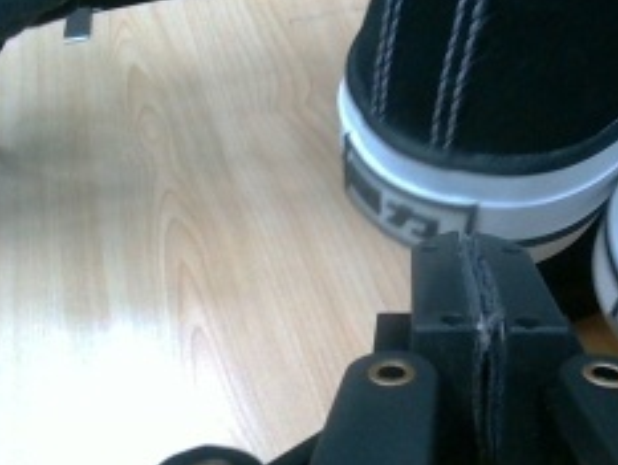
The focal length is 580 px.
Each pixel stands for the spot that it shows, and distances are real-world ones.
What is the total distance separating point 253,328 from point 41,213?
0.180m

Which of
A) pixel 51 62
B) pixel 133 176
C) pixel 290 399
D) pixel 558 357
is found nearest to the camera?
pixel 558 357

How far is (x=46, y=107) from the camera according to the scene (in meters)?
0.500

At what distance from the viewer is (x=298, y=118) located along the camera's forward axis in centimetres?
46.1

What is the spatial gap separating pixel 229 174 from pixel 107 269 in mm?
105

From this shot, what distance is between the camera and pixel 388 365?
0.074 meters

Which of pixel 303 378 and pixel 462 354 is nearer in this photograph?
pixel 462 354

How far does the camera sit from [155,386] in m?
0.334

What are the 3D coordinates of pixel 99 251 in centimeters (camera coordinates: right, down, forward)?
(-13.2, 1.3, 40.0)

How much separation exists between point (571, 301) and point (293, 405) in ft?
0.551

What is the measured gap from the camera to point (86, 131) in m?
0.477

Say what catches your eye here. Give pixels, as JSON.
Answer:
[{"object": "white-rimmed heels", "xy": [484, 86]}]

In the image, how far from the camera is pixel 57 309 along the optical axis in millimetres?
375

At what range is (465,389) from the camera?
8.0 centimetres

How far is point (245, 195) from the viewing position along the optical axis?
0.416 meters

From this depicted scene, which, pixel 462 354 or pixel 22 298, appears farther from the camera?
pixel 22 298

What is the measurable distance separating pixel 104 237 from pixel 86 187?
0.052 m

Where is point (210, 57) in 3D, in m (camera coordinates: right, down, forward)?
(-0.081, -0.150, 0.522)
